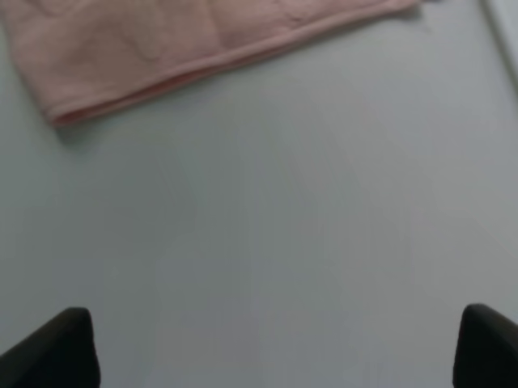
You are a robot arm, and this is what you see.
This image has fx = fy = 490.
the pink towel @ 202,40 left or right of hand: left
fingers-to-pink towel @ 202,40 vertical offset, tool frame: 1.9 inches up
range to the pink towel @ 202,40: 10.7 inches
